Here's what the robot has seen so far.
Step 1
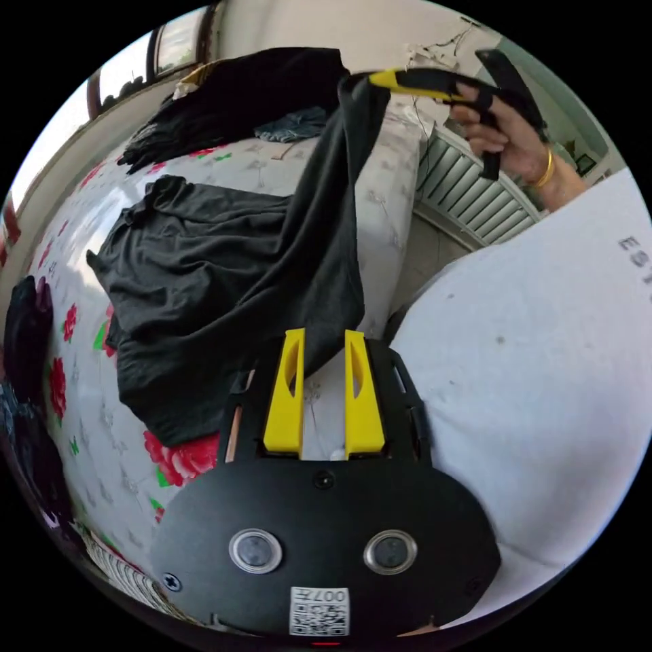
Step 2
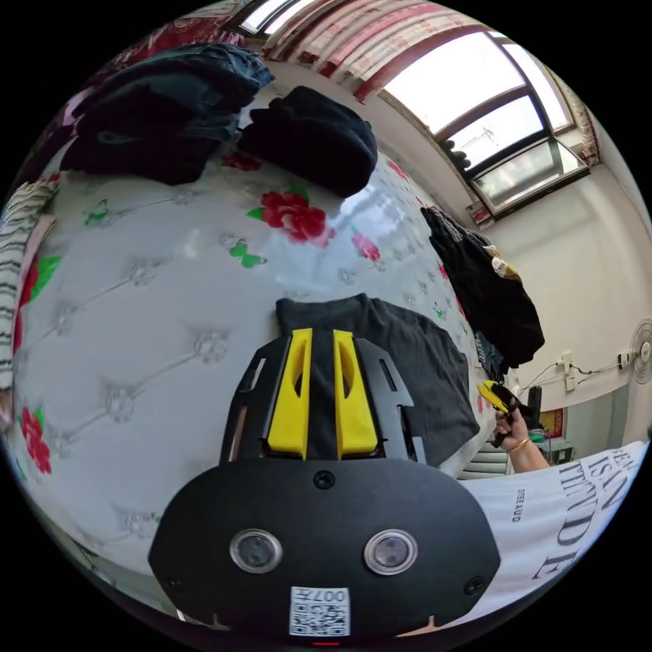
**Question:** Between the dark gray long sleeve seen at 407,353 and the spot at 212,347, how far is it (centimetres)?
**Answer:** Around 31.3cm.

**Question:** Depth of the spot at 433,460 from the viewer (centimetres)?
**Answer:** Around 30.6cm.

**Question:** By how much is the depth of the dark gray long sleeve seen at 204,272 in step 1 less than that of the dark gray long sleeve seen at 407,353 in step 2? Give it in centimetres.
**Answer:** 13.1cm.

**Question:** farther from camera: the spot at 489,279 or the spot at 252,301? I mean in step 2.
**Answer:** The spot at 489,279.

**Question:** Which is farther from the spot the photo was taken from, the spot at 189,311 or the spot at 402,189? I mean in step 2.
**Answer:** The spot at 402,189.

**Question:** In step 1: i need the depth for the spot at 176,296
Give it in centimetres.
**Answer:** Around 19.4cm.

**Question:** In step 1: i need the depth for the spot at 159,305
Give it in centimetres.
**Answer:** Around 19.0cm.

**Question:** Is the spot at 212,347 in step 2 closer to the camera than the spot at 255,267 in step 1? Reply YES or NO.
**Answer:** YES.

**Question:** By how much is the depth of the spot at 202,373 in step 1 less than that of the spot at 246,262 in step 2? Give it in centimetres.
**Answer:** 4.3cm.

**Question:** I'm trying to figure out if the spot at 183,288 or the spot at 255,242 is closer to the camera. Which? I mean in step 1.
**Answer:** The spot at 183,288.

